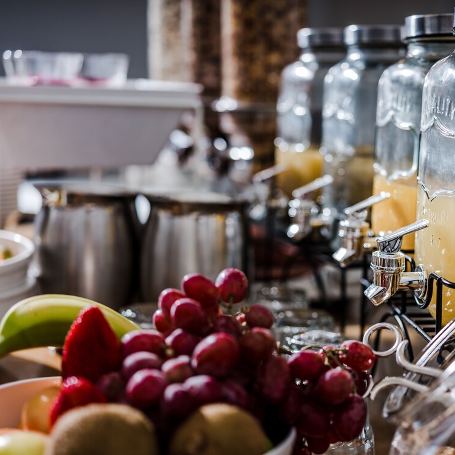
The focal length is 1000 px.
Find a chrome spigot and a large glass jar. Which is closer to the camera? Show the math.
Chrome spigot: at (394, 267), depth ≈ 72.3 cm
Large glass jar: at (404, 121), depth ≈ 85.9 cm
Compare the depths: 72.3 < 85.9
Closer to the camera: chrome spigot
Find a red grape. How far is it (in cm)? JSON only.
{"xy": [349, 418], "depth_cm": 62.8}
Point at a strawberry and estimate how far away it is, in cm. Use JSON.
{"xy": [91, 347], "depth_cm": 63.5}
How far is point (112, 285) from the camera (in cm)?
108.7
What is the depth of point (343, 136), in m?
1.005
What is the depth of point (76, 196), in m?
1.086
